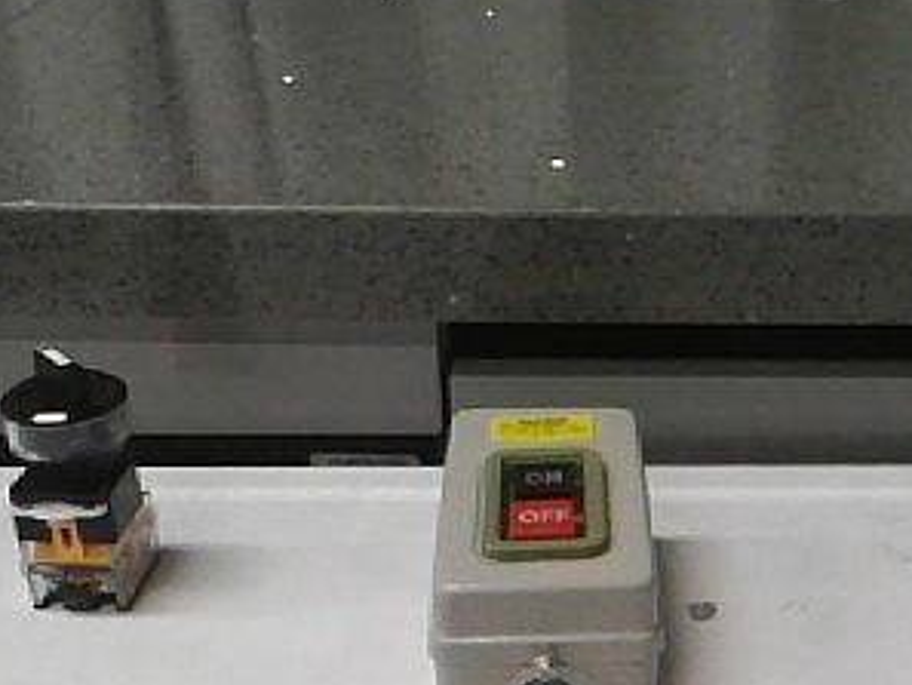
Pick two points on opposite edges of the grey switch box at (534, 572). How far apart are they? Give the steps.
Real size ≈ 5.6 cm
Edges: (434, 572), (655, 572)
Size in the image = 655 − 434 = 221 px
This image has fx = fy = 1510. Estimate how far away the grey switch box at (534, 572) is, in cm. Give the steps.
Distance = focal length × real size / size in the image = 1510 × 5.6 / 221 = 38.3 cm
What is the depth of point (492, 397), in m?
0.532
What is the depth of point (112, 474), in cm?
43.5
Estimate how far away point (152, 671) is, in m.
0.425
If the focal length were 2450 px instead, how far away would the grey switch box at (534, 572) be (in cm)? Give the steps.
Distance = focal length × real size / size in the image = 2450 × 5.6 / 221 = 62.1 cm
